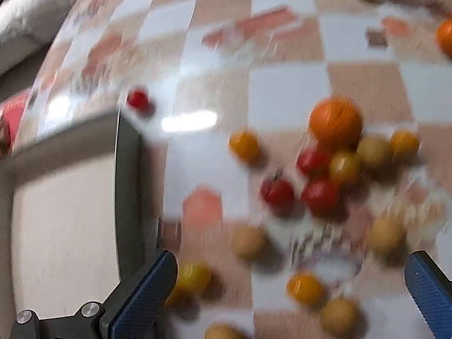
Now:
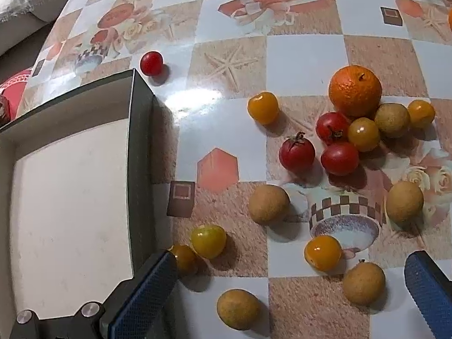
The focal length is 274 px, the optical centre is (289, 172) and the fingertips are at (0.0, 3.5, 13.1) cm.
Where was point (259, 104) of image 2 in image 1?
[239, 141]
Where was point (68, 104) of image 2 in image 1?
[60, 140]
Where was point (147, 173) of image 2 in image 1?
[136, 210]
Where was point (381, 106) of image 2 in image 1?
[364, 136]
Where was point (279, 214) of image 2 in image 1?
[261, 250]
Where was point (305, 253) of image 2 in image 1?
[288, 287]
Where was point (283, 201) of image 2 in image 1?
[265, 238]
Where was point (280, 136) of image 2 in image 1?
[262, 171]
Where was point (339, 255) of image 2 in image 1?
[322, 289]
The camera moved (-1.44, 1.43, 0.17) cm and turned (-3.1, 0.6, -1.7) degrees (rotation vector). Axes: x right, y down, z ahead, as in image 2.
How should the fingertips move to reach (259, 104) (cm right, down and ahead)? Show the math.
Same point in image 1: (239, 141)
Lens distortion: small
Corrected for the turn = (239, 141) rotated by (3.1, -0.6, 1.7) degrees = (237, 124)
Parallax in x = 237 - 259 = -22 px
Pixels from centre = 237 - 289 = -52 px
Depth = (focal length * move right - pixels from centre * move ahead) / parallax = (274 * (-1.44) - (-52) * 0.17) / (-22) = (-394.56 - (-8.84)) / (-22) = -385.72 / (-22) = 17.5 cm
Right of the camera: about -2.0 cm
Down from the camera: about -4.5 cm
From the fingertips = (right, down, depth) - fingertips = (-2.0, -4.5, 17.5) - (0.0, 3.5, 13.1) = (-2.0, -8.0, 4.4) cm
If I closed now, would that point be between the fingertips? no
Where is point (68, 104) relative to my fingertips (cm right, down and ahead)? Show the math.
Same point in image 1: (60, 140)
Lens distortion: too large to triangulate
Estimated depth: about 17.7 cm
Right of the camera: about -19.4 cm
Down from the camera: about -6.0 cm
From the fingertips = (right, down, depth) - fingertips = (-19.4, -6.0, 17.7) - (0.0, 3.5, 13.1) = (-19.4, -9.5, 4.6) cm
If I closed now, would that point be between the fingertips? no
